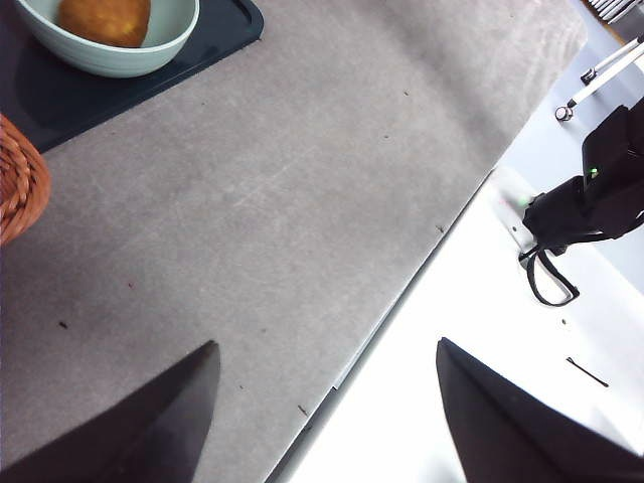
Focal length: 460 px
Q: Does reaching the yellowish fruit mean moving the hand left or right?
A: left
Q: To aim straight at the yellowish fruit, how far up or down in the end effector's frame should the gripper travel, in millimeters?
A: 105 mm up
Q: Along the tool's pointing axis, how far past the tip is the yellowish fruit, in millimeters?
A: approximately 237 mm
